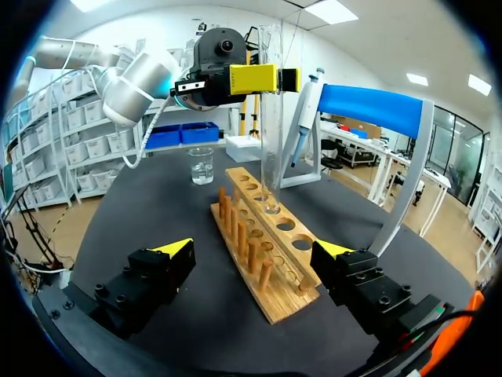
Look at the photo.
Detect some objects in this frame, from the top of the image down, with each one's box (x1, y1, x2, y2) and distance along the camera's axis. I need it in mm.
1. cardboard box: [332, 115, 381, 139]; 2600 mm
2. white table: [321, 120, 389, 203]; 1941 mm
3. blue plastic bin: [180, 122, 220, 144]; 1621 mm
4. blue plastic bin: [146, 125, 180, 150]; 1485 mm
5. white storage bin: [107, 129, 133, 153]; 1364 mm
6. glass beaker: [188, 148, 213, 185]; 389 mm
7. wooden test tube rack: [211, 185, 319, 324]; 173 mm

